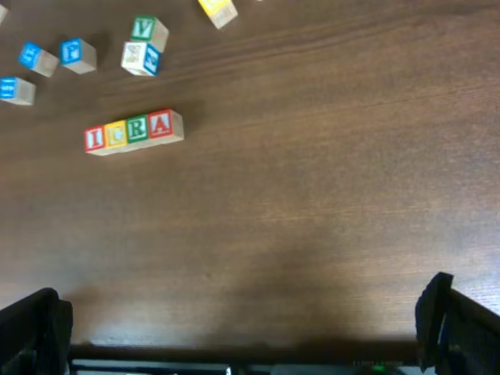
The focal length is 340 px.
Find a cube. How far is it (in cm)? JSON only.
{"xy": [77, 51], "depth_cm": 42.8}
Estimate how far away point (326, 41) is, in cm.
36.0
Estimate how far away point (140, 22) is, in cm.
40.0
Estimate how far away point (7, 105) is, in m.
0.503
